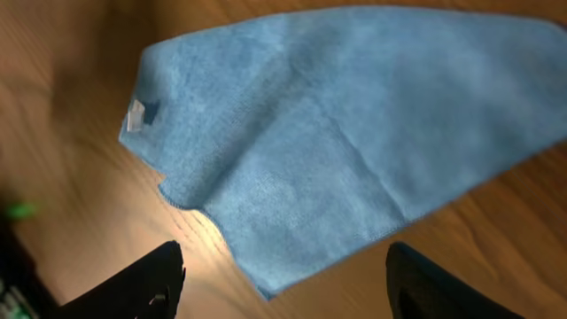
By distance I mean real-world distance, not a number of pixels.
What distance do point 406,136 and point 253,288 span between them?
191 millimetres

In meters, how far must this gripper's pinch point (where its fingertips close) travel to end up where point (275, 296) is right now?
0.191

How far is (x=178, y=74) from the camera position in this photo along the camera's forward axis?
0.262 meters

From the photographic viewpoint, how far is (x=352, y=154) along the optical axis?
230 millimetres

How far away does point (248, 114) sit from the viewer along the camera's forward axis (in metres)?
0.221

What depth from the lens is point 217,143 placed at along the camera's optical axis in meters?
0.224

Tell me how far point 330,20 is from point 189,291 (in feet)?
0.931

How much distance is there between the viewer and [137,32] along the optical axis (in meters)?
0.279

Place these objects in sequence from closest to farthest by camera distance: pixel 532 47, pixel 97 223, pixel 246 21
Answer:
1. pixel 532 47
2. pixel 246 21
3. pixel 97 223

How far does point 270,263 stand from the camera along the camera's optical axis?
0.259m

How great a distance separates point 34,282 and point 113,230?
154mm

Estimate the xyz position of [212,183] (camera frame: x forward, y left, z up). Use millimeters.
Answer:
(246, 59, -22)

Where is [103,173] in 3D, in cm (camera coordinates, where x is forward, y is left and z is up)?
(30.8, 19.2, -1.6)

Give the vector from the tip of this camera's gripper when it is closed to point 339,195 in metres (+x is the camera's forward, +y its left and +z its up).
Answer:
(0.141, -0.048, 0.004)

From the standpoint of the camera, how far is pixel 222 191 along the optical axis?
0.862 feet

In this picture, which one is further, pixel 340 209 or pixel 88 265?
pixel 88 265

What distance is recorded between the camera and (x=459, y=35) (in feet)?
0.659

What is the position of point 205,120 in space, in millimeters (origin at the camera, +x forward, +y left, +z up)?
(265, 69, 34)

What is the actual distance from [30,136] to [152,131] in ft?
0.579

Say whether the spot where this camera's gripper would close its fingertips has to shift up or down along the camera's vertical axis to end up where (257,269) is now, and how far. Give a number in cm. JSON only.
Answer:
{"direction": "down", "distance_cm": 6.7}

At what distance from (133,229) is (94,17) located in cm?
22.4

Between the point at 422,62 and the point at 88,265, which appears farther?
the point at 88,265

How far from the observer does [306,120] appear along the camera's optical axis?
23.5cm

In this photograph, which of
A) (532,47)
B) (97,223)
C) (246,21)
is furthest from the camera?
(97,223)

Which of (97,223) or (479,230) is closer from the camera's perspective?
(479,230)

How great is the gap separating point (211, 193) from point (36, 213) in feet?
0.823

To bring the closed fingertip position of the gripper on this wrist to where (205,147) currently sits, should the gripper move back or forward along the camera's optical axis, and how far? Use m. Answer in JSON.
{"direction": "forward", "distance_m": 0.130}
